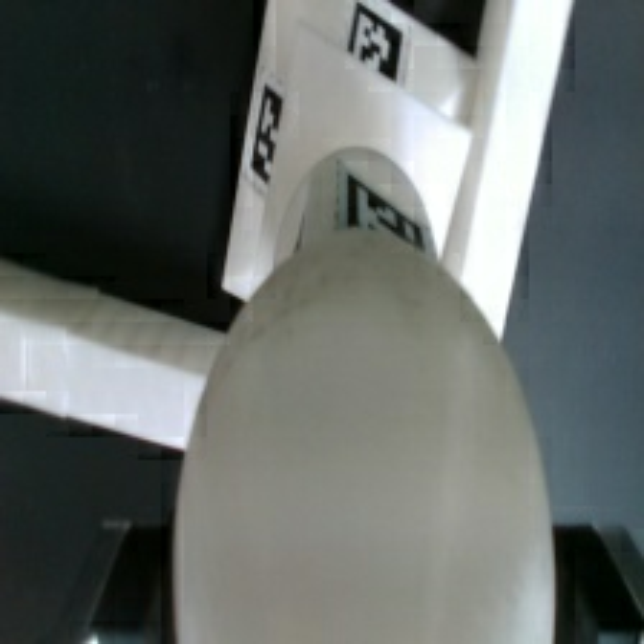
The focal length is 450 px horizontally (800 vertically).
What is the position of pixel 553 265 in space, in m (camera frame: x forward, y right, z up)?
(0.209, 0.104, 0.013)

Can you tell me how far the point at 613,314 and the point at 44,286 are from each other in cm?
25.6

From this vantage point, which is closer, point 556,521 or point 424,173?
point 424,173

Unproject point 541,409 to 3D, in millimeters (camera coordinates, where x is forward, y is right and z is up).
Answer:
(222, 105, -26)

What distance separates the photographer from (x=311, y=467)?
0.220 ft

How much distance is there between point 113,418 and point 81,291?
0.039 meters

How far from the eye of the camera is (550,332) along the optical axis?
215 mm

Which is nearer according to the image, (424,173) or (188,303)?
(424,173)

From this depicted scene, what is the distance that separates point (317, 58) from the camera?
14.9cm

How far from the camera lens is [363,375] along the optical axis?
0.070 meters

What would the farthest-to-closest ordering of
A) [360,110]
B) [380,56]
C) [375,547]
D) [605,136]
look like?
1. [605,136]
2. [380,56]
3. [360,110]
4. [375,547]

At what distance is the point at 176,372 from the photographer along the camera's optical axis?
0.594ft

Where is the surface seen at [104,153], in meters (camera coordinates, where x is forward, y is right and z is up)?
(0.195, -0.095, 0.039)

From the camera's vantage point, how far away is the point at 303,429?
6.8 centimetres

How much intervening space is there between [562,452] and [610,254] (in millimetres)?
59

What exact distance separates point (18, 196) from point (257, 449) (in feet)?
0.599

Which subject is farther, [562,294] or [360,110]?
[562,294]

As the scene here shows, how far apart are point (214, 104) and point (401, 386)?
0.147 m

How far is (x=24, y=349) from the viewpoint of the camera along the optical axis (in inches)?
7.03

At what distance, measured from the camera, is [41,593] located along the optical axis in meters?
0.236

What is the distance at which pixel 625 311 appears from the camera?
0.213 metres

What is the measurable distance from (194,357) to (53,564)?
0.114 metres

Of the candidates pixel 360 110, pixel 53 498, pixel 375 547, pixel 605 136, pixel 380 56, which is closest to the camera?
pixel 375 547
